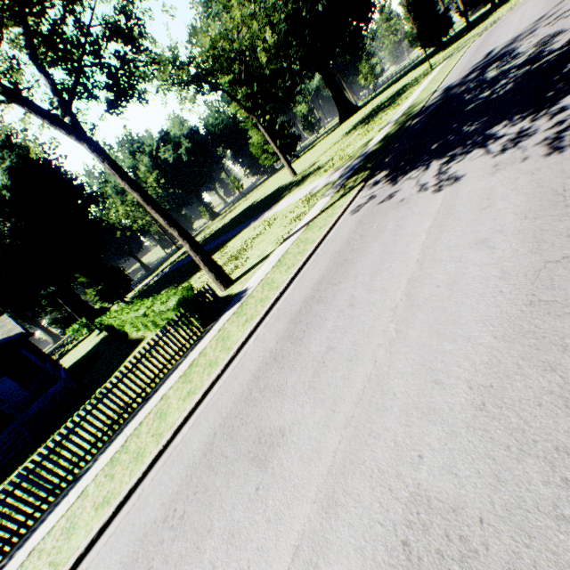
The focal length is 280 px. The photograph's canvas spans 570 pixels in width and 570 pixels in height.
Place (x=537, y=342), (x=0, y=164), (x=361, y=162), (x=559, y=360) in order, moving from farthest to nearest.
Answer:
(x=0, y=164), (x=361, y=162), (x=537, y=342), (x=559, y=360)

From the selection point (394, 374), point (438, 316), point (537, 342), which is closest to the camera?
point (537, 342)

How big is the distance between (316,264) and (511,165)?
5.57 metres

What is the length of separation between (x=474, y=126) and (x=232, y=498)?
13.3m

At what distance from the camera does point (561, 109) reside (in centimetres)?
740

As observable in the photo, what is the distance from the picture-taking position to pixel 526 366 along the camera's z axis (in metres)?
3.25

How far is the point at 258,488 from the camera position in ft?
13.8

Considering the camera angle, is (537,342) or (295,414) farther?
(295,414)

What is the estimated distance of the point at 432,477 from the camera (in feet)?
9.82

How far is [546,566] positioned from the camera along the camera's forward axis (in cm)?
213

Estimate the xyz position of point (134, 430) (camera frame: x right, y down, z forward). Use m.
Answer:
(-4.25, 4.10, 8.02)

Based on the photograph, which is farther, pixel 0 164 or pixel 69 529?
pixel 0 164

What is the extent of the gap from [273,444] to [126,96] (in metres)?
15.4

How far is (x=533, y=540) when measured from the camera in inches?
89.2

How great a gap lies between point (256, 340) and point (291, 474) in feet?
13.7

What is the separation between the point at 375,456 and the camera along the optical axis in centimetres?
352

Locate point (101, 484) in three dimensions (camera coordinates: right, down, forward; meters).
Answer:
(-4.39, 4.77, 6.83)

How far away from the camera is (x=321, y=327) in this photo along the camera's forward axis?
645 centimetres

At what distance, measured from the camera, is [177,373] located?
9.30 m

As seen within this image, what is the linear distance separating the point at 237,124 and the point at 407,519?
80.4 m

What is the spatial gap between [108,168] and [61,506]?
11.5 m

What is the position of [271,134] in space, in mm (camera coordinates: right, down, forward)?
(-2893, -31632, 59719)

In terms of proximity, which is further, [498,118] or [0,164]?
[0,164]
